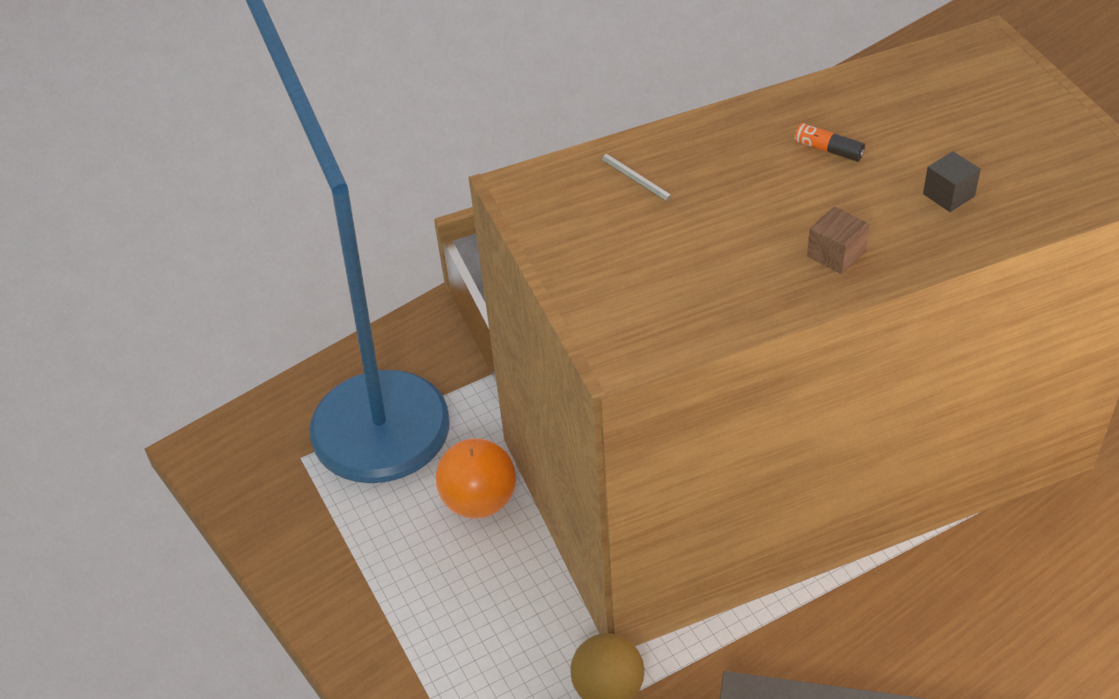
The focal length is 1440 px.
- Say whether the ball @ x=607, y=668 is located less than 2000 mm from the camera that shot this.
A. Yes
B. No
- A
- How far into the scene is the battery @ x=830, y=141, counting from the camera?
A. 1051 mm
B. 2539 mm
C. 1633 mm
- A
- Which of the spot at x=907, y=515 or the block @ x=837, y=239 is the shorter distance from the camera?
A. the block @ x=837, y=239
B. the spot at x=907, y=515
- A
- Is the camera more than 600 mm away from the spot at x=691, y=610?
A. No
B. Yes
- B
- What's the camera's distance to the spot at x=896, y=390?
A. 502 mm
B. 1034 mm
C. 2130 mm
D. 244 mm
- B
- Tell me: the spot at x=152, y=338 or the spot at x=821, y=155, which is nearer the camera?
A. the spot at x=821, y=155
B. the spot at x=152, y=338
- A
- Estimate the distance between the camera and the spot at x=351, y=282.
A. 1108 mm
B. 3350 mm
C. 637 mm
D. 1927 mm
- A
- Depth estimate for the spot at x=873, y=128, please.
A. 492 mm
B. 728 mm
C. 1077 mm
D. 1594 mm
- C
